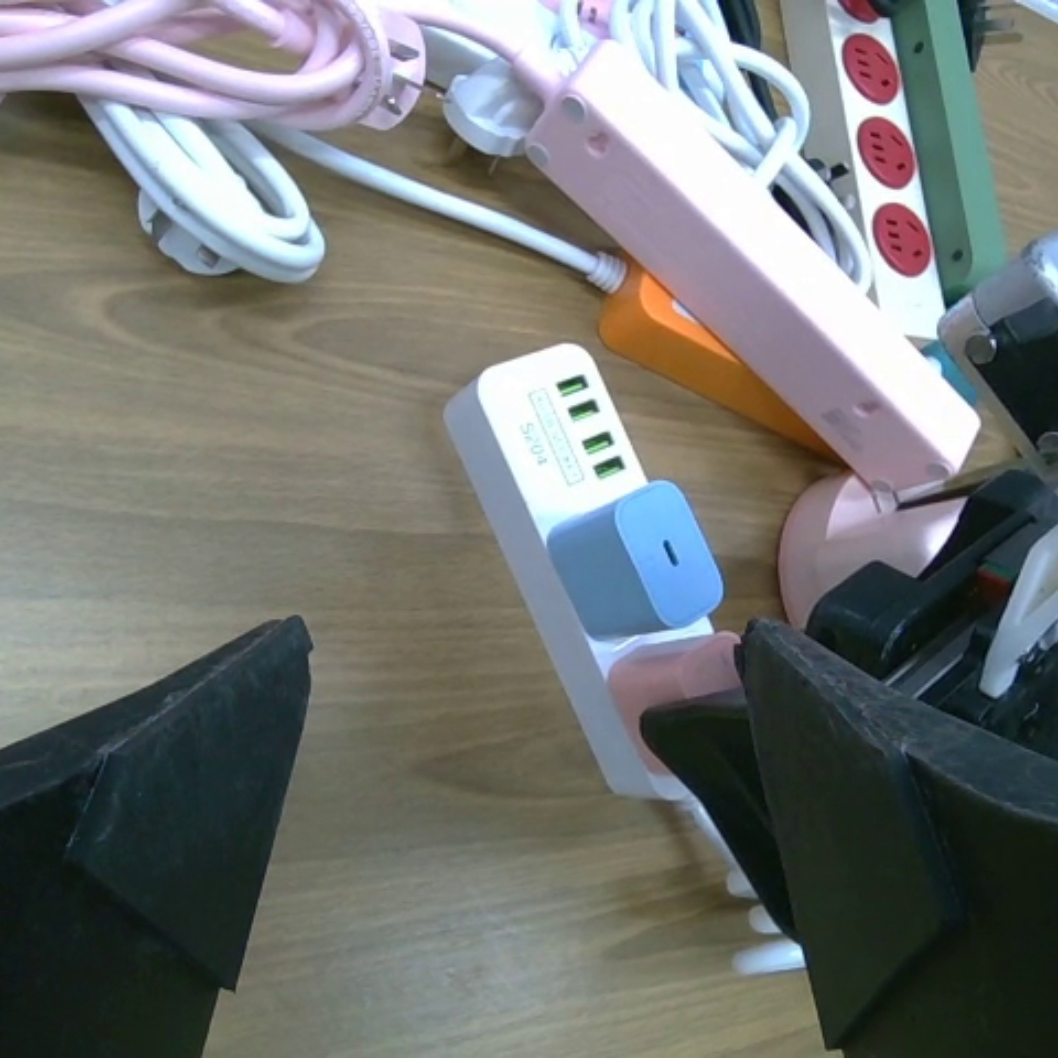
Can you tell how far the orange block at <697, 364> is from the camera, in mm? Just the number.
342
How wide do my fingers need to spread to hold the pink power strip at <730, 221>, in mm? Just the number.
48
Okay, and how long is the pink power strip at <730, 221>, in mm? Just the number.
194
